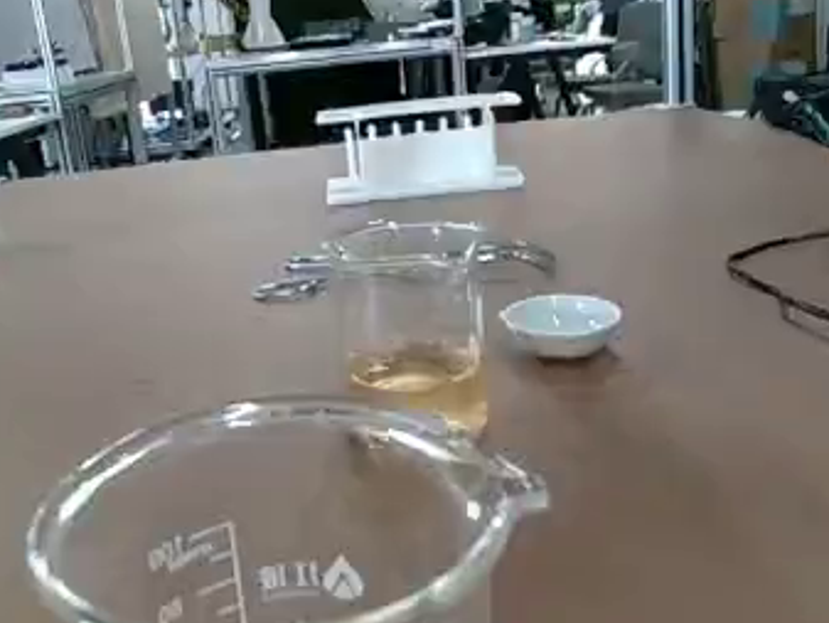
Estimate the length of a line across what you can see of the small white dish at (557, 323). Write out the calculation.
Physical span ≈ 6.3 cm
Edges: (505, 327), (618, 327)
Span in the image = 618 - 505 = 113 px
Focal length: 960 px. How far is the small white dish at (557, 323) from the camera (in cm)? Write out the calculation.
Distance = focal length · physical span / span in the image = 960 · 6.3 / 113 = 53.5 cm
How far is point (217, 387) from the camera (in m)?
0.568
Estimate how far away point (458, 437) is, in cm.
14.1
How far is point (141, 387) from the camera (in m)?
0.581
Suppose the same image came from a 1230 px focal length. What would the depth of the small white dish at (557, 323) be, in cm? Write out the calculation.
Distance = focal length · physical span / span in the image = 1230 · 6.3 / 113 = 68.6 cm
